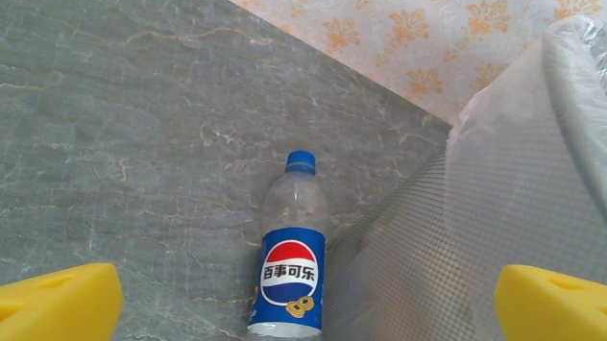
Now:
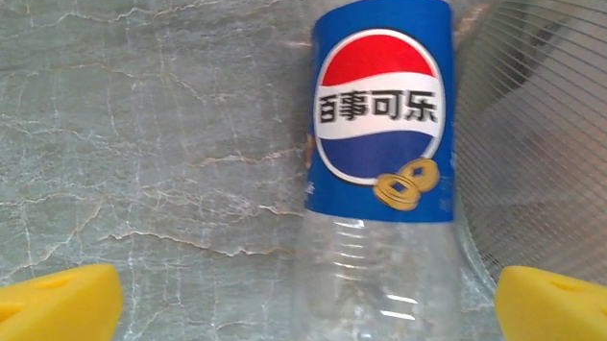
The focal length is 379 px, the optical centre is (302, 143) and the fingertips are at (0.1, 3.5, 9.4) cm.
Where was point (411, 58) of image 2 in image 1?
[306, 253]
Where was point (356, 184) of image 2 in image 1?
[278, 306]
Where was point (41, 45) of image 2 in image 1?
[127, 224]
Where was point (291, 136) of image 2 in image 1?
[243, 292]
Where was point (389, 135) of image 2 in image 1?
[294, 284]
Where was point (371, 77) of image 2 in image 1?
[288, 259]
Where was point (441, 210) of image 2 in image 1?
[314, 321]
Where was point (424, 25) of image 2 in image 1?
[312, 241]
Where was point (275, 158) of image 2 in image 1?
[233, 303]
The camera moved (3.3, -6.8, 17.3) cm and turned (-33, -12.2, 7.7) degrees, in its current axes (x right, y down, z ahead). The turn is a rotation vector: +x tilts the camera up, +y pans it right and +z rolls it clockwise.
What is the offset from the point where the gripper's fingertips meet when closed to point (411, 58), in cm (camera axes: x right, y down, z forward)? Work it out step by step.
Same point in image 1: (306, 253)
Lens distortion: small
Without the rotation = (306, 253) rotated by (33, 12.2, -7.7) degrees = (390, 21)
Parallax in y = 21 - 58 = -37 px
Pixels from centre = 21 - 143 = -122 px
Depth = (focal length × move down - pixels from centre × move ahead) / parallax = (379 × (-6.8) - (-122) × 17.3) / (-37) = (-2577.2 - (-2110.6)) / (-37) = -466.6 / (-37) = 12.6 cm
Right of the camera = (x - centre x) × depth / focal length = (411 - 302) × 12.6 / 379 = 3.6 cm
Down from the camera = (y - centre y) × depth / focal length = (58 - 143) × 12.6 / 379 = -2.8 cm
Offset = (right, down, depth) - fingertips = (3.6, -2.8, 12.6) - (0.1, 3.5, 9.4) = (3.5, -6.3, 3.2) cm
Between the fingers? no
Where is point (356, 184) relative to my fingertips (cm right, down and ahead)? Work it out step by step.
Same point in image 1: (278, 306)
Lens distortion: small
Without the rotation = (278, 306) rotated by (33, 12.2, -7.7) degrees = (366, 75)
Parallax in y = 75 - 184 = -109 px
Pixels from centre = 75 - 143 = -68 px
Depth = (focal length × move down - pixels from centre × move ahead) / parallax = (379 × (-6.8) - (-68) × 17.3) / (-109) = (-2577.2 - (-1176.4)) / (-109) = -1400.8 / (-109) = 12.9 cm
Right of the camera = (x - centre x) × depth / focal length = (356 - 302) × 12.9 / 379 = 1.8 cm
Down from the camera = (y - centre y) × depth / focal length = (184 - 143) × 12.9 / 379 = 1.4 cm
Offset = (right, down, depth) - fingertips = (1.8, 1.4, 12.9) - (0.1, 3.5, 9.4) = (1.7, -2.1, 3.5) cm
Between the fingers? no
